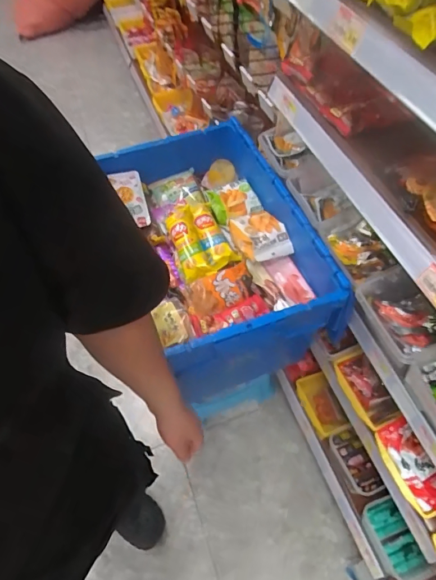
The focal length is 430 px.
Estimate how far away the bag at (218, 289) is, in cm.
87.0
